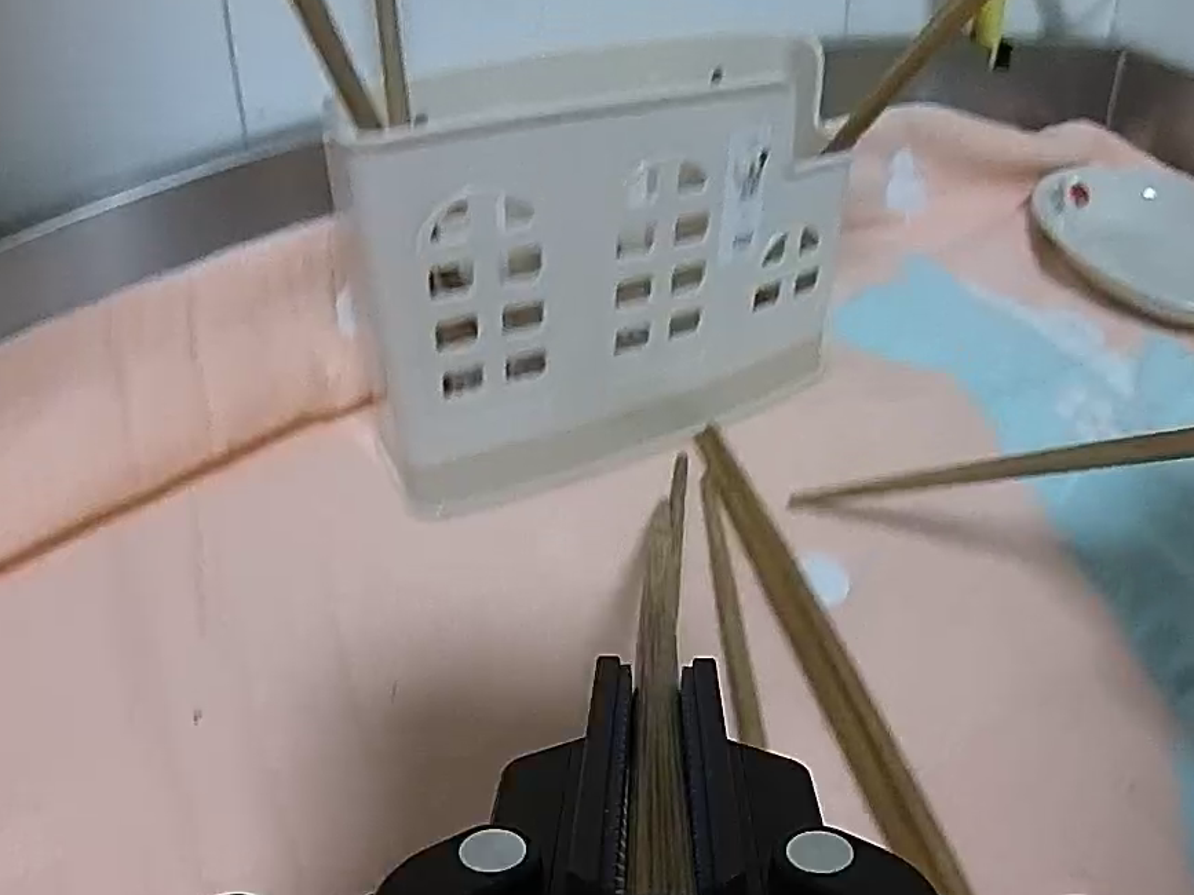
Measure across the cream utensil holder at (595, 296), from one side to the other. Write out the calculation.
Actual span: about 15.3 cm
Edge pixels: (566, 53), (647, 446)
Apparent span = sqrt((647 - 566)^2 + (446 - 53)^2) = 401 px
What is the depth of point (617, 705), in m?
0.11
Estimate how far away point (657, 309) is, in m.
0.29
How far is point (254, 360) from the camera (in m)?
0.30
